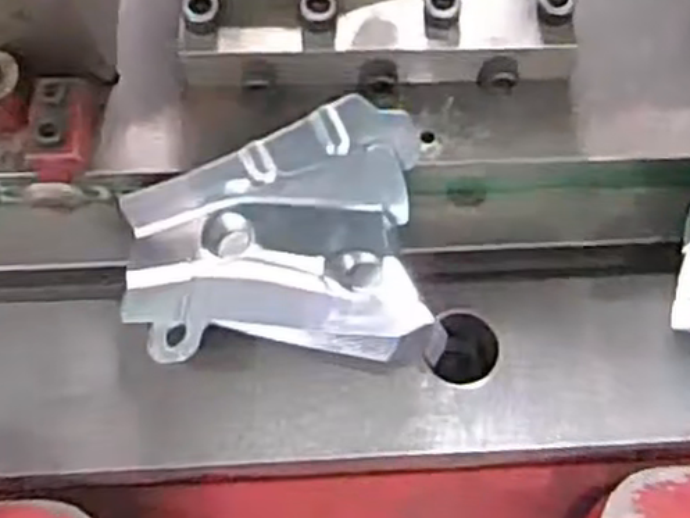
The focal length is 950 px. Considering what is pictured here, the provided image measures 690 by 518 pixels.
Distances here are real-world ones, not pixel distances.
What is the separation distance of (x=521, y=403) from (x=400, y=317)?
11.6 centimetres

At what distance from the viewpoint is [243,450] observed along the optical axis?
60.4cm

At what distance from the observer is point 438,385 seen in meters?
0.612

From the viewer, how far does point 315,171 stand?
0.600 metres

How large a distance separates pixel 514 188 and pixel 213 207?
0.685 ft

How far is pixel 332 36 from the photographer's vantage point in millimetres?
614

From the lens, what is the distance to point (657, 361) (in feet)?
2.046

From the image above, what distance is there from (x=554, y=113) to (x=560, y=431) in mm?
210

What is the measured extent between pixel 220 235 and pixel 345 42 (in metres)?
0.148

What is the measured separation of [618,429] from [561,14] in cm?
27.0

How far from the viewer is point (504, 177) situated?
0.656 metres

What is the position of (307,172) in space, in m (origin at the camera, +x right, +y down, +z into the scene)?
(-0.023, -0.054, 0.601)

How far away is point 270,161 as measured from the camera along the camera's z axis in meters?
0.599

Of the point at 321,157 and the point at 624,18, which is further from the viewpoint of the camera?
the point at 624,18

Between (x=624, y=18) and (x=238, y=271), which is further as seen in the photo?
(x=624, y=18)

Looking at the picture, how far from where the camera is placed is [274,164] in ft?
1.966

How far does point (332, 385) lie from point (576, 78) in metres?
0.261

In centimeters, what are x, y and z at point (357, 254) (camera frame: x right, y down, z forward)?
(0.8, -0.2, 58.5)

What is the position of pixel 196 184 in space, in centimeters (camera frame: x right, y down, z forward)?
(-9.4, -4.7, 61.0)

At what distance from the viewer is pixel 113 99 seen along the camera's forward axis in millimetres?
633
